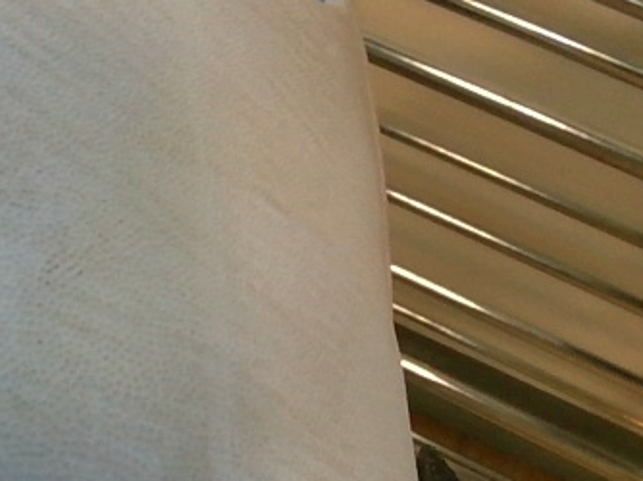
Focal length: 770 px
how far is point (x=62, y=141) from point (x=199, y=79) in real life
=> 1.5 cm
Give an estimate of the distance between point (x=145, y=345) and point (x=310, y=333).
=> 1.6 cm
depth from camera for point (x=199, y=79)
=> 7.5 cm
